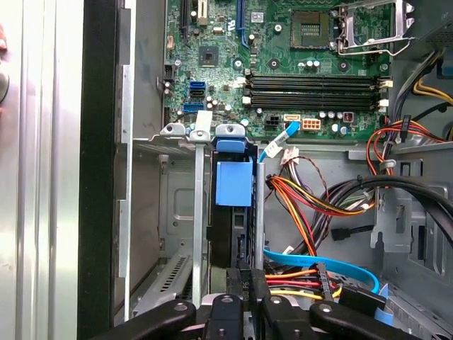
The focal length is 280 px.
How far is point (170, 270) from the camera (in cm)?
26.2
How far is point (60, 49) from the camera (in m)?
0.330
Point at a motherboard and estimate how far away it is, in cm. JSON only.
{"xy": [258, 63], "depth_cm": 30.4}
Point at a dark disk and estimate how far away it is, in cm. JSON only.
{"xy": [274, 63], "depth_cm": 30.3}
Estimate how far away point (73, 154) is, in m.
0.331
